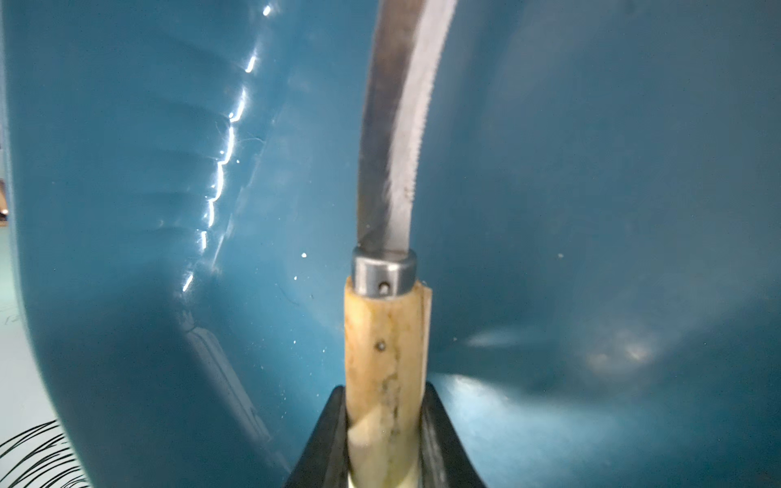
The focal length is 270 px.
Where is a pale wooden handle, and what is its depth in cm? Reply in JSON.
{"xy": [386, 326], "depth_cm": 6.5}
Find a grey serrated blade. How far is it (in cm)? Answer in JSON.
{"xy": [380, 202], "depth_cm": 6.4}
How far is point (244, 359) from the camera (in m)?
0.161
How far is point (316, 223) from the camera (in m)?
0.119
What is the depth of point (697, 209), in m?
0.064
